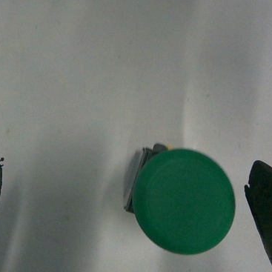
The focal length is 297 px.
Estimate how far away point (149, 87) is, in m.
0.198
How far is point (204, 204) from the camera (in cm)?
10.6
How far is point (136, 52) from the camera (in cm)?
20.4
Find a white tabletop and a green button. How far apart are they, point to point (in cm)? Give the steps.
White tabletop: pixel (39, 27), depth ≈ 20.9 cm
Green button: pixel (184, 201), depth ≈ 10.6 cm
Gap in the image plane ≈ 11.4 cm
Depth gap = 20.9 − 10.6 = 10.3 cm
Straight-line distance = √(gap in the image plane² + depth gap²) = √(11.4² + 10.3²) = 15.4 cm
